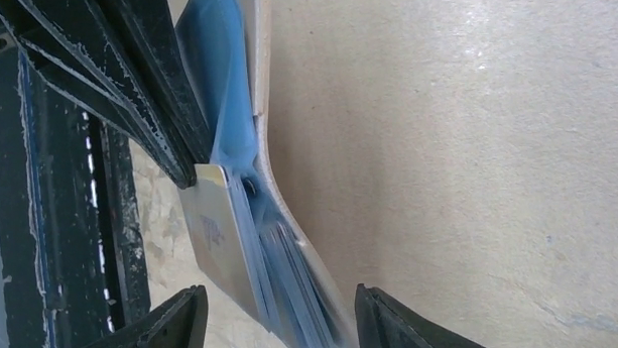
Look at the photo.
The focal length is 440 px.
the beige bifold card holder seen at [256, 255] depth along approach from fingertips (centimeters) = 0.6
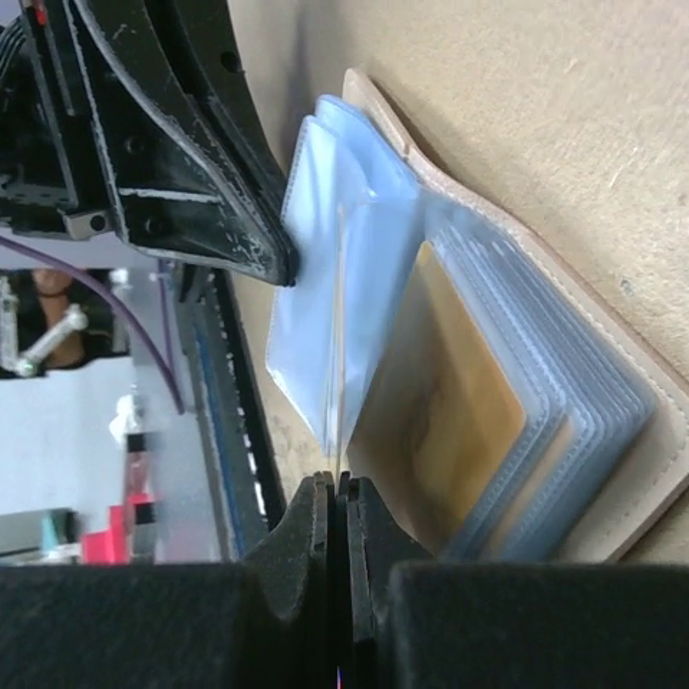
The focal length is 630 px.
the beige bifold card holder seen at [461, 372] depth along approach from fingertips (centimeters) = 1.0
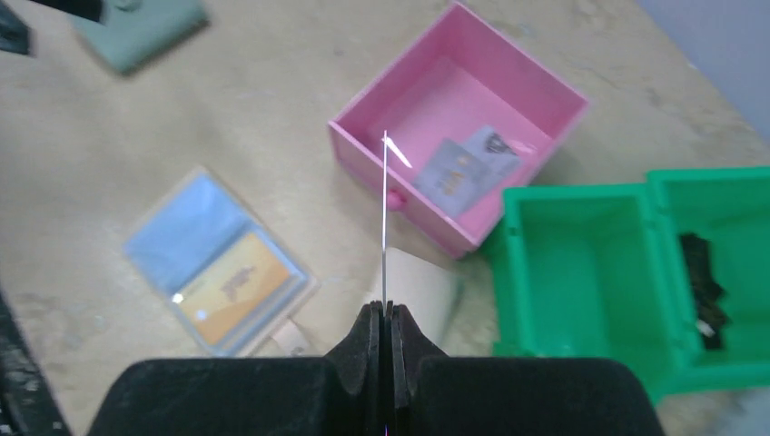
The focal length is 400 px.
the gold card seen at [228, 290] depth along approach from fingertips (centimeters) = 12.3
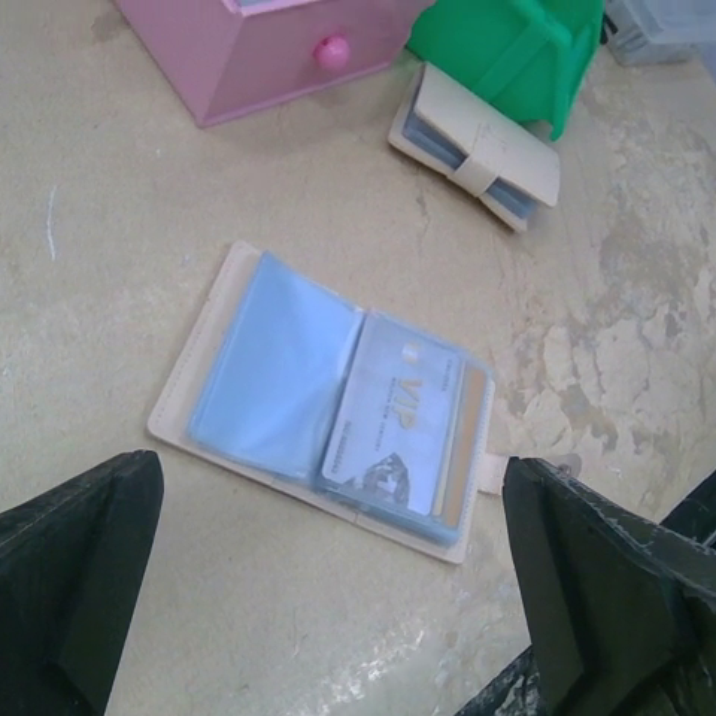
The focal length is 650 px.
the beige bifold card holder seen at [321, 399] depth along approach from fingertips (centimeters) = 10.3
